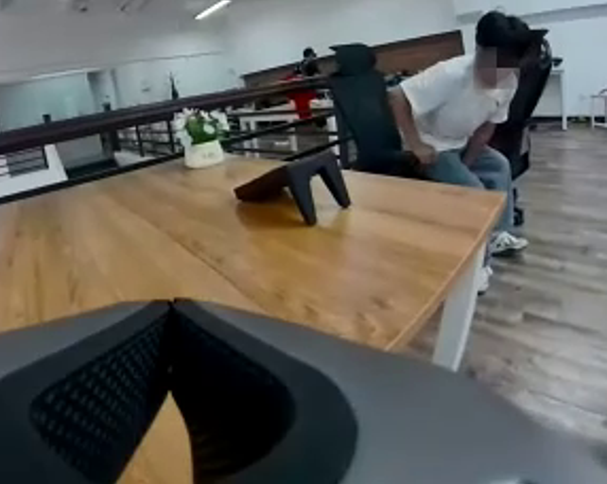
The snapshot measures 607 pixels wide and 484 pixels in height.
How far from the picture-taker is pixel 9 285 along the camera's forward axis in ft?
1.156

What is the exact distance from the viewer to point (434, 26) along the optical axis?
13.000 feet

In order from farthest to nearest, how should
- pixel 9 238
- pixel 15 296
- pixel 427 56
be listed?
pixel 427 56 > pixel 9 238 > pixel 15 296

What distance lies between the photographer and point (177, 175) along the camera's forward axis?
2.932ft

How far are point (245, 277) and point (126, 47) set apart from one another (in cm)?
599.8

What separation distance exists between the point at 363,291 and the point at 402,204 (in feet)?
0.864

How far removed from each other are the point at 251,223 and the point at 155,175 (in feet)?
1.719

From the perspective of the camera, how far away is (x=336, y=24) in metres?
4.527

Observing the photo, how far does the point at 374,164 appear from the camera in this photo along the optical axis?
5.448 ft

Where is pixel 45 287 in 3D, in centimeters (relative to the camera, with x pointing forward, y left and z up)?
(36.2, 34.3, -8.8)

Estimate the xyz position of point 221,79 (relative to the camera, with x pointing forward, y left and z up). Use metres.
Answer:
(5.313, 1.362, 2.967)

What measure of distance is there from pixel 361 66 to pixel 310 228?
1.430 meters

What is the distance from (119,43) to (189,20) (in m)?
1.437

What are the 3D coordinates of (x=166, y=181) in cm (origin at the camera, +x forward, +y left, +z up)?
(83.4, 37.4, 15.9)

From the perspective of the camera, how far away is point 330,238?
50.9 centimetres

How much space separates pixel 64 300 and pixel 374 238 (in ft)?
1.425

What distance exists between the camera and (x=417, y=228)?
51.8 cm

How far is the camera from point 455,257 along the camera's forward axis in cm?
43.8

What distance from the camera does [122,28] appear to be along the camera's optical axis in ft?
13.901

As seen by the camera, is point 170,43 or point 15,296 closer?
point 15,296

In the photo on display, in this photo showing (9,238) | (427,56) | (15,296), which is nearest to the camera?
(15,296)

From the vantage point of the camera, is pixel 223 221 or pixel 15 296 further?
pixel 223 221
